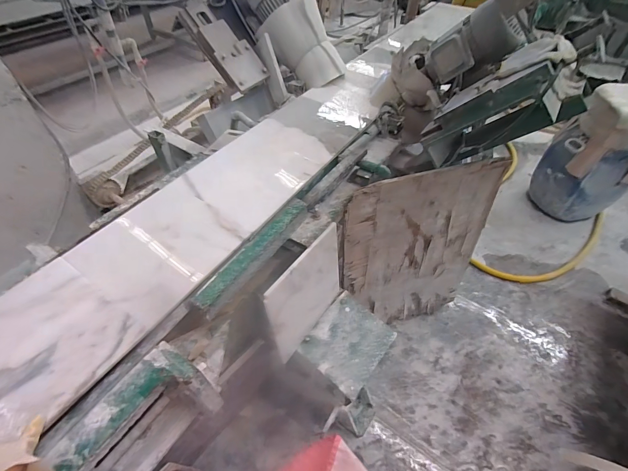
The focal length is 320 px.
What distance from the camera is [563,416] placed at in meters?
1.20

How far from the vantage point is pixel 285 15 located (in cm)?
119.3

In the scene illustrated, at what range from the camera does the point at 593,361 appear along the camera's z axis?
1.32 metres

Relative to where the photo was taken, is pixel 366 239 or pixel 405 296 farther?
pixel 405 296

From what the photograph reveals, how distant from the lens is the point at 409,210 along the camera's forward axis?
3.303ft

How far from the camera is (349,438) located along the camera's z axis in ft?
3.65

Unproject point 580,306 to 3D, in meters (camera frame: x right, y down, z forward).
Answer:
(1.190, 0.315, 1.428)

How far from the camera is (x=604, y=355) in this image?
133.8cm

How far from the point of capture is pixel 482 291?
5.122 ft

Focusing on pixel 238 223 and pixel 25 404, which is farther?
pixel 238 223

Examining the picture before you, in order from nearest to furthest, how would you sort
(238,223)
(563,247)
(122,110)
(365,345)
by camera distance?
(238,223) < (365,345) < (563,247) < (122,110)

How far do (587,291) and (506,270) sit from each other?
34.8 cm

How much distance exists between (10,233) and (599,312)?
2.67 meters

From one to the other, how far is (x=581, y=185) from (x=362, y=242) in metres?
1.34

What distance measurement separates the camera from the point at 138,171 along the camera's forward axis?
200.2 cm

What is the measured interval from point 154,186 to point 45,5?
5.471ft

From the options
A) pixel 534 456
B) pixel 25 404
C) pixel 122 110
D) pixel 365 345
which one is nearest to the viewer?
pixel 25 404

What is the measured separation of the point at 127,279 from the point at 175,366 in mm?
222

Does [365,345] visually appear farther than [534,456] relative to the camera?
No

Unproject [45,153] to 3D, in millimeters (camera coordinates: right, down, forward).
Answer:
(-1190, -362, 1421)

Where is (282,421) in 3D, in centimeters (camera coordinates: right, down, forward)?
(-11.4, 66.9, 114.9)

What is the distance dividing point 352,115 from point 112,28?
1644 millimetres

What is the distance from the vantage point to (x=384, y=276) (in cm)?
120.1
